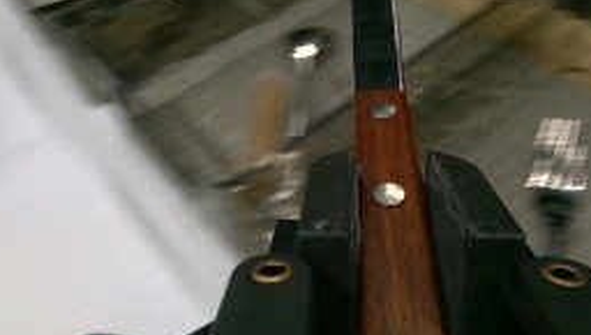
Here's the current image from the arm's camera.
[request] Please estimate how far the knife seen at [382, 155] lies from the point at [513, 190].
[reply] roughly 0.196 m
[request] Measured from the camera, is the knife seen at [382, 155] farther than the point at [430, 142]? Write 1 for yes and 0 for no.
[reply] 0
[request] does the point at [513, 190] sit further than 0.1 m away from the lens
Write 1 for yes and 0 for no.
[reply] 1
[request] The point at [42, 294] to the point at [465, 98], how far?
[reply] roughly 0.247 m
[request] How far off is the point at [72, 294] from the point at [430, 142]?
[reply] roughly 0.204 m
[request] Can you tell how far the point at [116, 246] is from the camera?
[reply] roughly 0.286 m
